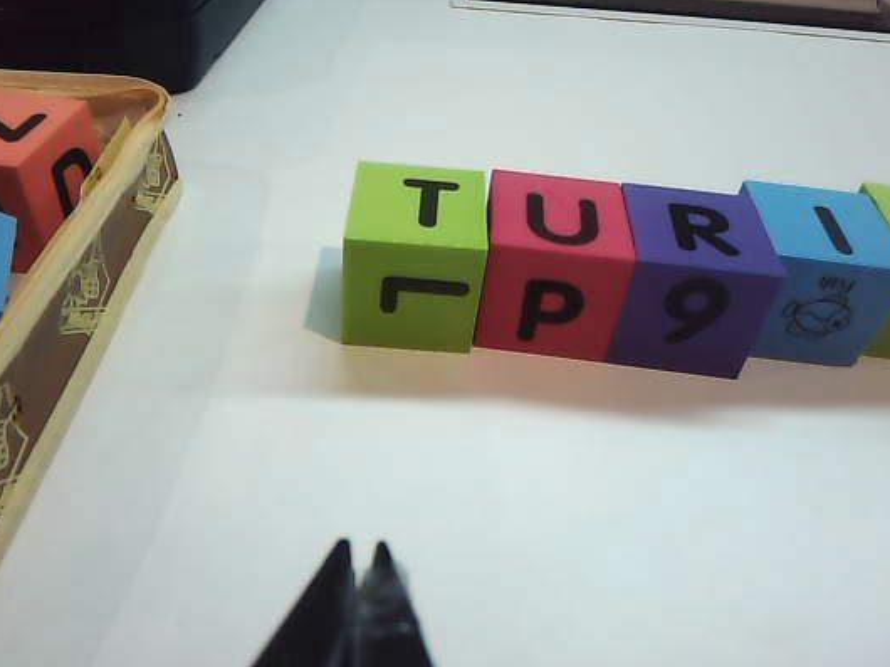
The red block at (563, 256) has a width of 4.9 centimetres.
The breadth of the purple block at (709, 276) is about 4.8 centimetres.
